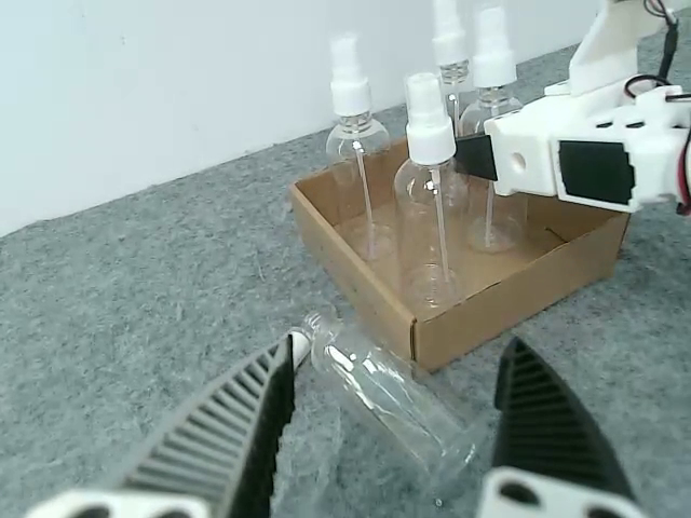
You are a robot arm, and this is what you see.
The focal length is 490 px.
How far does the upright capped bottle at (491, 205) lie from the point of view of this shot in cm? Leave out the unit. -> 31
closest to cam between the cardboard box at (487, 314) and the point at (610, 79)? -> point at (610, 79)
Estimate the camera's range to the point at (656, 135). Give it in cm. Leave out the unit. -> 18
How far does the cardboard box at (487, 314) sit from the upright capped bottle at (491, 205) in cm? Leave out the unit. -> 8
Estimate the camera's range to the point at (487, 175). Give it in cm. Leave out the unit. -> 25
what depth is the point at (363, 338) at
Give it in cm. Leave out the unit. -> 29
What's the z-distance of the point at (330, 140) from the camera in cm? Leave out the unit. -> 30
